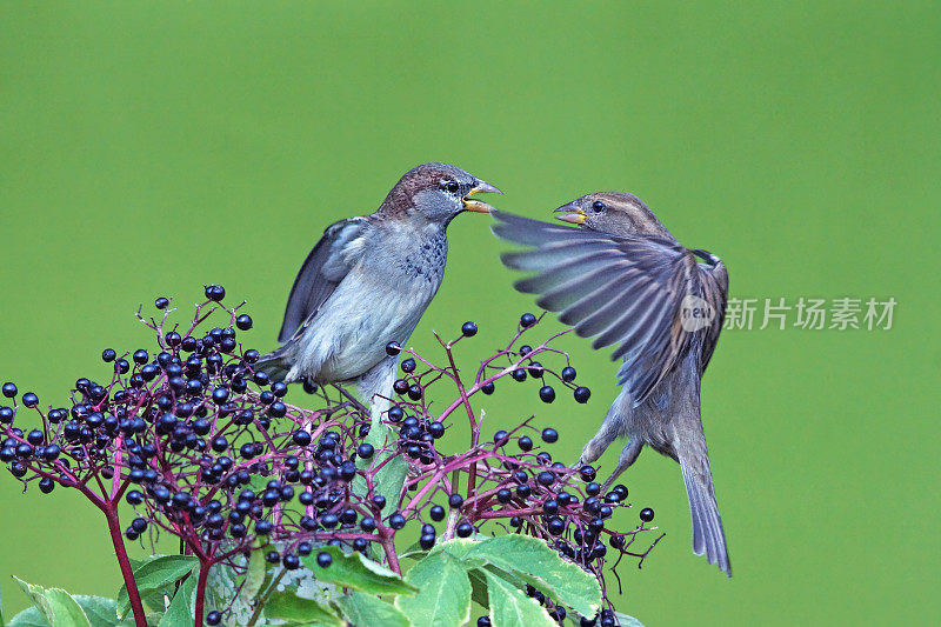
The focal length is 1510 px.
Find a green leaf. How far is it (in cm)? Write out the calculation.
Position in the image: (542, 569)
Endpoints: (481, 540), (600, 600)
Size in pixels = sqrt((600 - 481)**2 + (600 - 540)**2) = 133 px
Physical size ~ 4.8 cm
Distance from the camera = focal length * physical size / size in pixels = 1510 * 4.8 / 133 = 54.5 cm
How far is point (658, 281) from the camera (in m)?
0.737
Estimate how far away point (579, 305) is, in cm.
69.3
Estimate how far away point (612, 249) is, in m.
0.733
